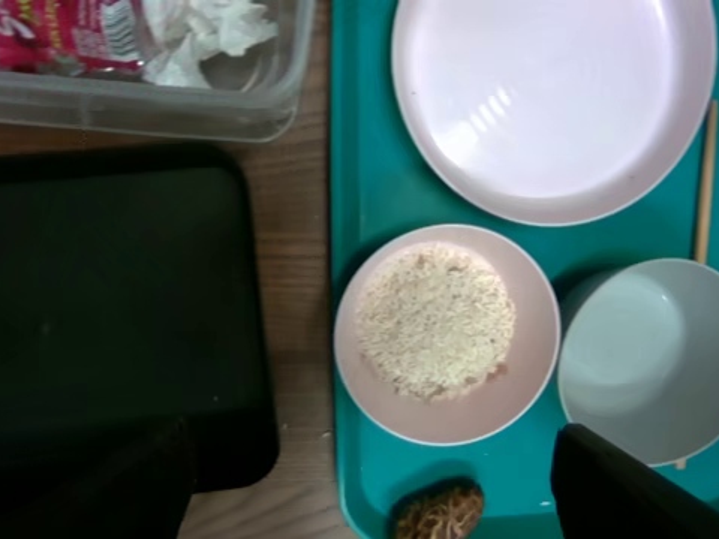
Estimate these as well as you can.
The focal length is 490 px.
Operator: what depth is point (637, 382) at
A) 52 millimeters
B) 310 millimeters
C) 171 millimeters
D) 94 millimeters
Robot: B)
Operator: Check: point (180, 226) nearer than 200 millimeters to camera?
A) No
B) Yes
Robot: A)
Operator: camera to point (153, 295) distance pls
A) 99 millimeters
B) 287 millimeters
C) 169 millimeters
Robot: B)
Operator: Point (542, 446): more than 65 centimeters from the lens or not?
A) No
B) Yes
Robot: A)
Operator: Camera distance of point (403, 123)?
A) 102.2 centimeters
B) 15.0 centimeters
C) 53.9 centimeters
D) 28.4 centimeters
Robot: D)
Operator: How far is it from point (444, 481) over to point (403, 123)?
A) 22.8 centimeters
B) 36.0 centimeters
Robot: A)
